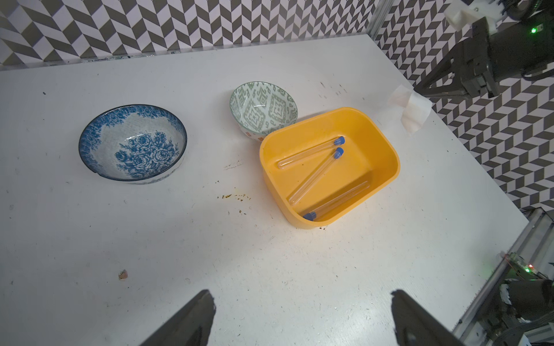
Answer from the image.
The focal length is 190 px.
the white tissue @ <416, 105> left-right relation to gripper: right
the blue floral bowl @ <133, 139> sideways correction (cm; positive means right): -24
the white tissue @ <416, 105> along-axis offset from the fingertips (cm): 30
wrist cam up-down from the gripper's centerline to the white tissue @ <416, 105> (cm; use signs: + is down): -5
the blue floral bowl @ <133, 139> approach-axis distance ahead of gripper (cm): 23
